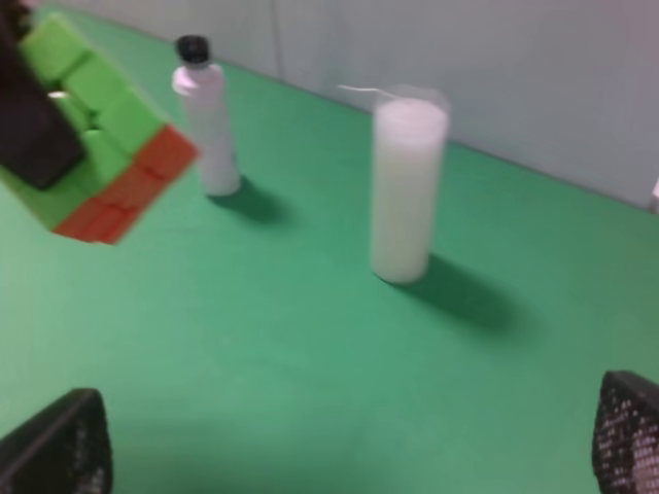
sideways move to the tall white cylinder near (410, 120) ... Right: 0.06 m
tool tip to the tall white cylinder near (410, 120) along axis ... 0.29 m
